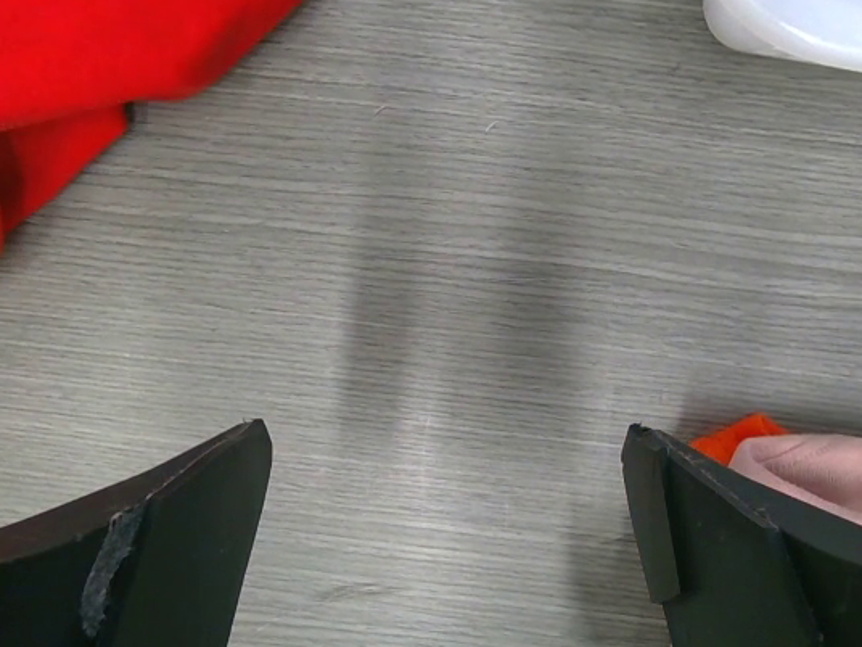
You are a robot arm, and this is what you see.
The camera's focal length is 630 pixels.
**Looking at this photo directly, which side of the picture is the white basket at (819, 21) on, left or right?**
right

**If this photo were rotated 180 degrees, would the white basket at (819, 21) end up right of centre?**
no

